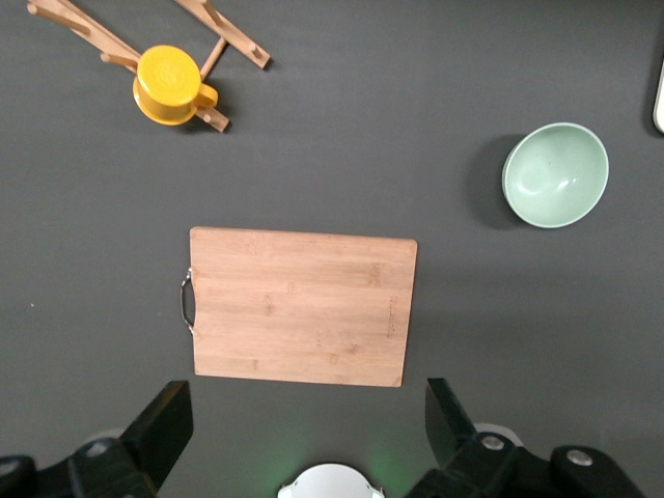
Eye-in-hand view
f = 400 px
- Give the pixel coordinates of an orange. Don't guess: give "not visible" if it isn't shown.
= not visible
